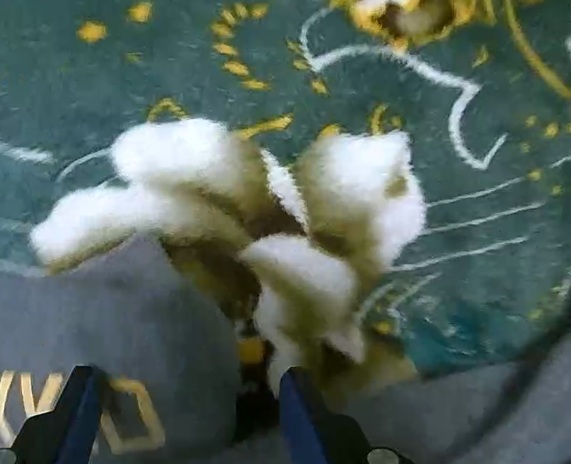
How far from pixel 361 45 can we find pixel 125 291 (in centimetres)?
10.9

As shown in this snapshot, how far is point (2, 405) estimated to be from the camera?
114 mm

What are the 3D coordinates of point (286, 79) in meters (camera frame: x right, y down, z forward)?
(0.002, -0.049, 0.134)

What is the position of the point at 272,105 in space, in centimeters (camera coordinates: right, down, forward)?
(-0.3, -4.0, 13.5)

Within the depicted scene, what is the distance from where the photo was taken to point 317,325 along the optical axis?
0.15 metres

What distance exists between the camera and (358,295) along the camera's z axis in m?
0.15

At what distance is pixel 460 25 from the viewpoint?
0.447ft

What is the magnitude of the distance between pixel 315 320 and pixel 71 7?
5.40 inches

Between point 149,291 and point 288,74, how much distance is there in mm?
80

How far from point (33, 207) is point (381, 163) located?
0.12 meters

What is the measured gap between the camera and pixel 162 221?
0.451 feet

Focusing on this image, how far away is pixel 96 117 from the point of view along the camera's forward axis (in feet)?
0.43

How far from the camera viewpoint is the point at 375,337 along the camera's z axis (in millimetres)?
151

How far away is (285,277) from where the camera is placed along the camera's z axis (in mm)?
144

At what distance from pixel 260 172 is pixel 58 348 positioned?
3.33 inches

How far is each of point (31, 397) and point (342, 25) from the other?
158 mm

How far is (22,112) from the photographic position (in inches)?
4.99

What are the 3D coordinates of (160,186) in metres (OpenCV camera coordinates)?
(-0.040, -0.015, 0.136)
